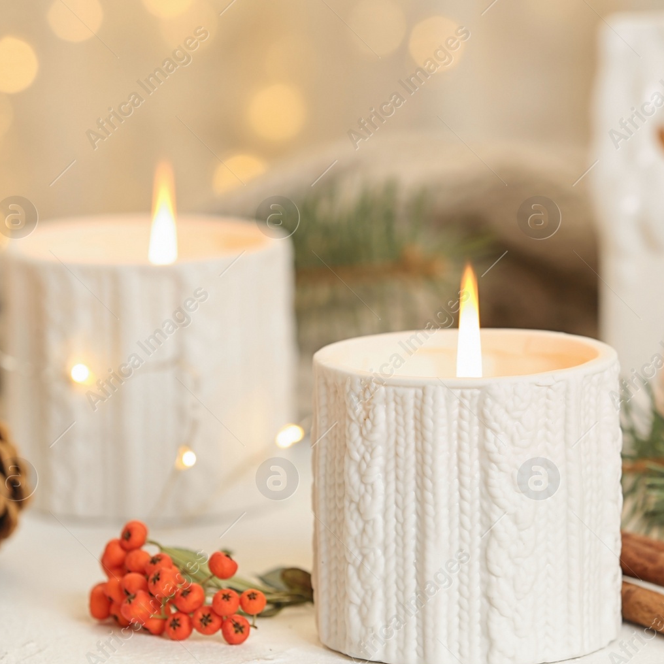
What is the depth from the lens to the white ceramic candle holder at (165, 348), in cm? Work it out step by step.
Edges: (146, 215), (146, 519)
Physical span across the line of sight: about 9.7 cm
Span in pixels = 519 - 215 = 304 px
Focal length: about 2700 px
Distance = focal length * physical span / span in pixels = 2700 * 9.7 / 304 = 86.2 cm
